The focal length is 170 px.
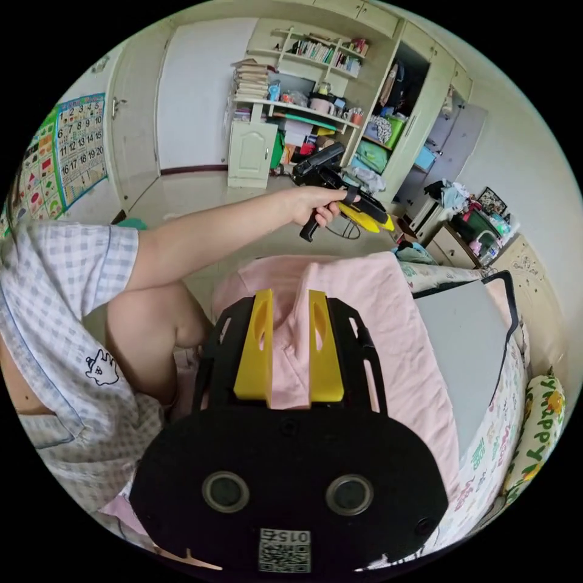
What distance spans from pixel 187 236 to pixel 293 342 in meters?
0.20

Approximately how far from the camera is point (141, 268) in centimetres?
17.0

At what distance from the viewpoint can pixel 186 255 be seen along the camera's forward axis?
0.20 m

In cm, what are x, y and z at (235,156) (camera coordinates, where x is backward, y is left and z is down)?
(-123.1, 52.6, -126.3)

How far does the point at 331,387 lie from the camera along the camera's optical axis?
60 mm

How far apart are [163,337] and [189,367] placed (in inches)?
11.41

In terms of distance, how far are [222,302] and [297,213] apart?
0.19m

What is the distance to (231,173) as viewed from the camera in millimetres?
1382

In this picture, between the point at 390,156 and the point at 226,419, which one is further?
the point at 390,156

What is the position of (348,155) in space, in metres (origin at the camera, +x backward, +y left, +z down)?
(-1.375, -0.585, -1.440)

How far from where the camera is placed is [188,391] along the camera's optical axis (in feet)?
1.27

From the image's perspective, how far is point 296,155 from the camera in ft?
5.13

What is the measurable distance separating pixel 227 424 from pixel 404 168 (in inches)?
98.96

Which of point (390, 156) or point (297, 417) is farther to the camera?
point (390, 156)

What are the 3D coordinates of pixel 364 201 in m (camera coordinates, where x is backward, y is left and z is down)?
(-0.255, -0.125, -0.160)

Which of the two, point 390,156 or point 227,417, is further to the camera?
point 390,156

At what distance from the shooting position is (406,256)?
3.089 feet

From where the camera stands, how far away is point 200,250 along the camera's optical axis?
210 mm

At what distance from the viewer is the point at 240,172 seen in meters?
1.39

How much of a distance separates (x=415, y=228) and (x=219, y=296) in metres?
2.15

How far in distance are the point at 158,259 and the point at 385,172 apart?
2.29 meters
